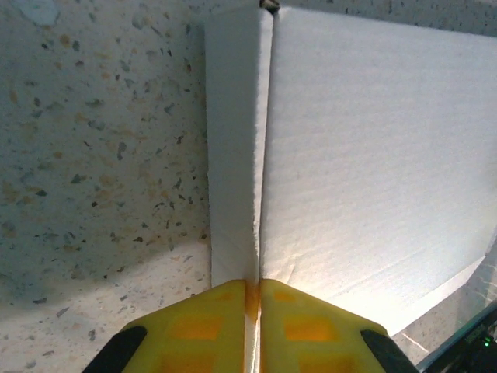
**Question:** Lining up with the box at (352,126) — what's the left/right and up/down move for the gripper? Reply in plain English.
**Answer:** Move 2.8 centimeters right and 4.9 centimeters up to align with the box.

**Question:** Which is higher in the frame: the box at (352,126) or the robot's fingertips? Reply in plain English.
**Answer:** In the frame, the box at (352,126) appears higher than the robot's fingertips.

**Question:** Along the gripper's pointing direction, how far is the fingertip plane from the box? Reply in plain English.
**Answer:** Around 1.8 centimeters to go.

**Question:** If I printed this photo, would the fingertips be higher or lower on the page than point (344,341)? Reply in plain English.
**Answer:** The fingertips are higher in the photo.

